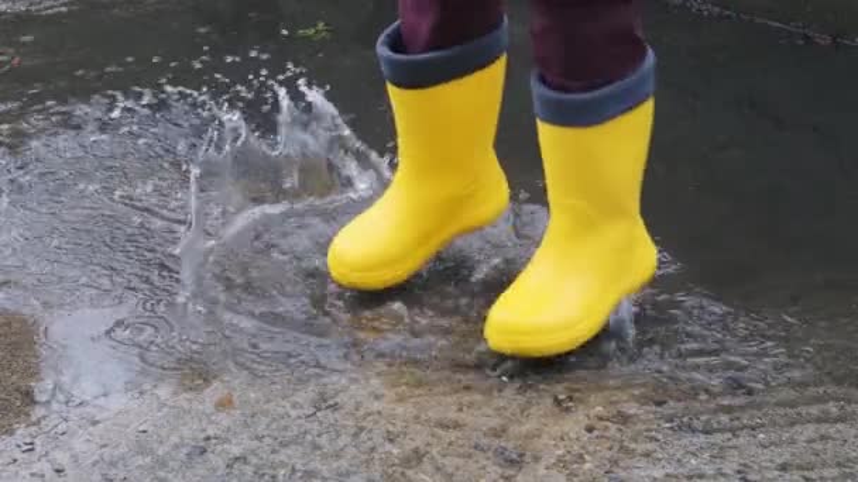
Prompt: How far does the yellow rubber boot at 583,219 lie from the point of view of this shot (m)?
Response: approximately 1.503 meters

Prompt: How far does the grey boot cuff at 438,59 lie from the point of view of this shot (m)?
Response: approximately 1.536 meters

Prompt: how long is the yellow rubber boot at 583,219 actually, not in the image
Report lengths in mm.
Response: approximately 276 millimeters

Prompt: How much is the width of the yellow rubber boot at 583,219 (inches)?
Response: approximately 3.6 inches

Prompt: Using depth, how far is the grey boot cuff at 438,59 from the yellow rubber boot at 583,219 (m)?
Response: approximately 0.194 meters

